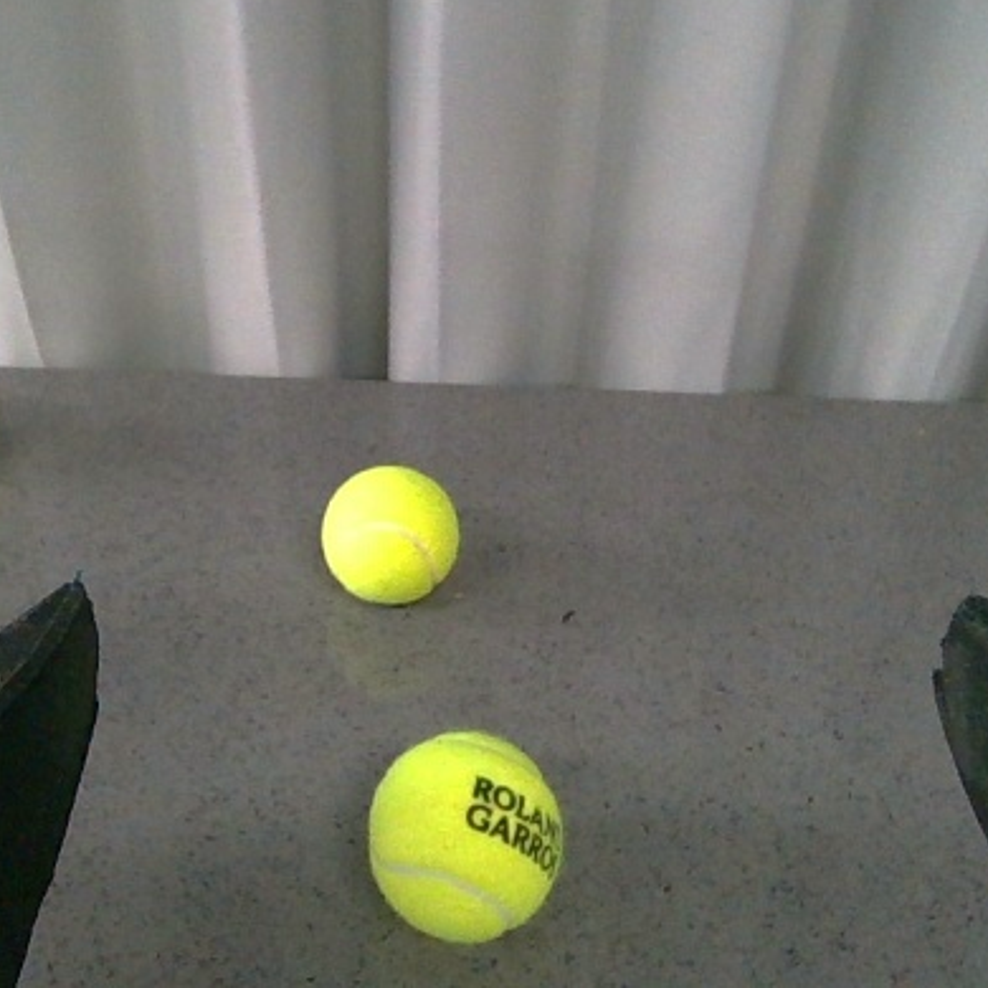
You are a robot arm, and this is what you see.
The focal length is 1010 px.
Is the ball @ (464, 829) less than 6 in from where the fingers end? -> No
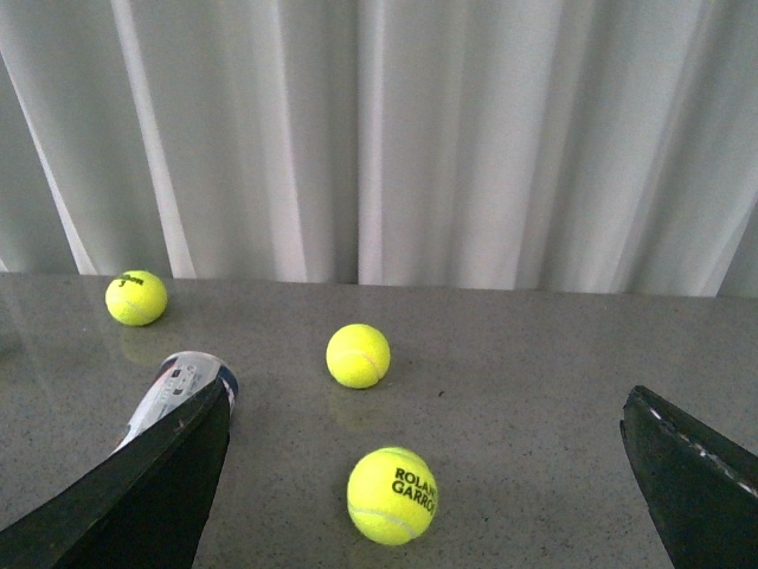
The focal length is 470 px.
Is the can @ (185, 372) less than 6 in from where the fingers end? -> No
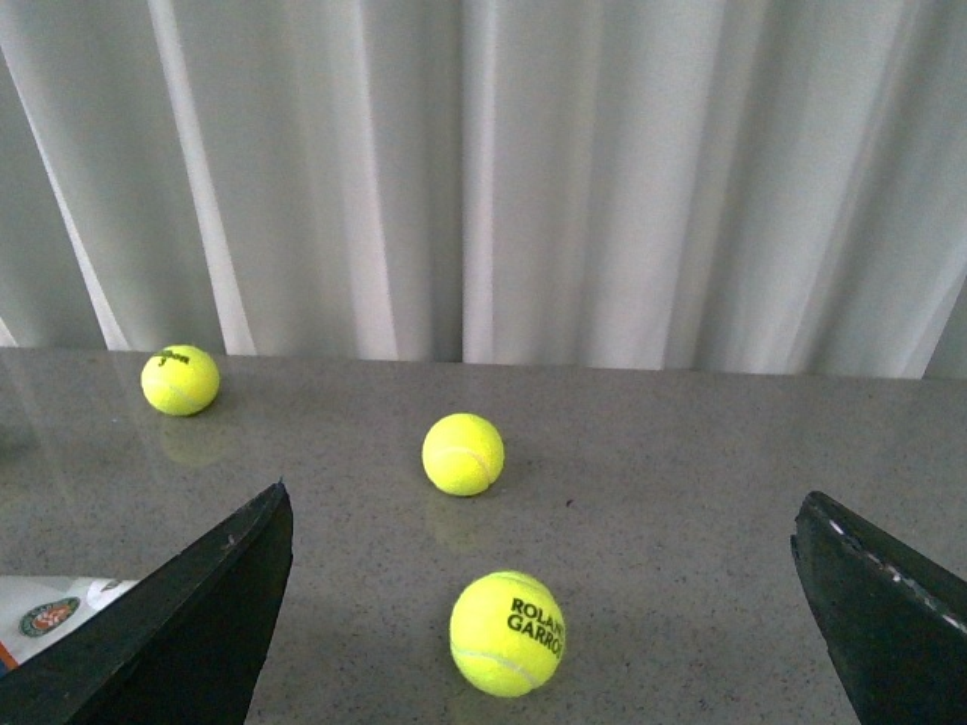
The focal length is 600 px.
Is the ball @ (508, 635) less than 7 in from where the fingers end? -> No
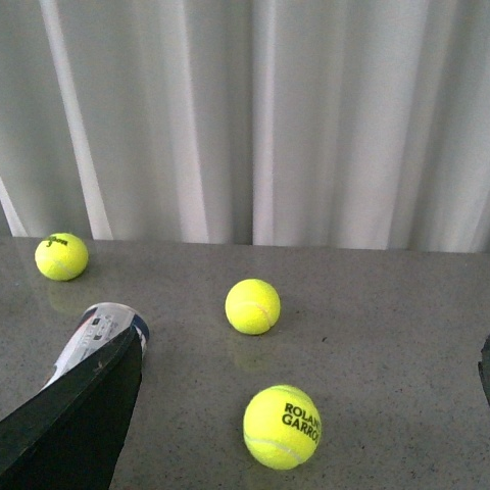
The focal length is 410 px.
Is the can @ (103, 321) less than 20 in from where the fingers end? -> Yes
